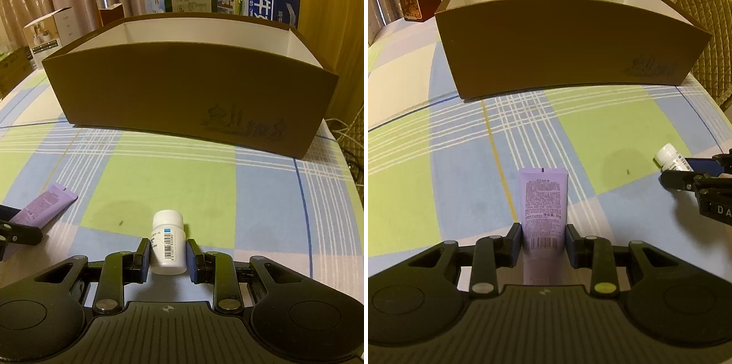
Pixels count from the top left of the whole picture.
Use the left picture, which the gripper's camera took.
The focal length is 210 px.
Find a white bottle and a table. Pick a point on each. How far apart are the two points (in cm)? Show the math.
White bottle: at (168, 244), depth: about 13.2 cm
Table: at (168, 182), depth: about 21.4 cm
Offset across the image: about 4.4 cm
Depth offset = 21.4 - 13.2 = 8.2 cm
Total distance = sqrt(offset across the image^2 + depth offset^2) = sqrt(4.4^2 + 8.2^2) = 9.3 cm
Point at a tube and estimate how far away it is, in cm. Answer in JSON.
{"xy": [43, 206], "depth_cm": 19.6}
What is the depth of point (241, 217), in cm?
18.2
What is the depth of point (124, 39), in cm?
35.1
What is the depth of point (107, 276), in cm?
7.4
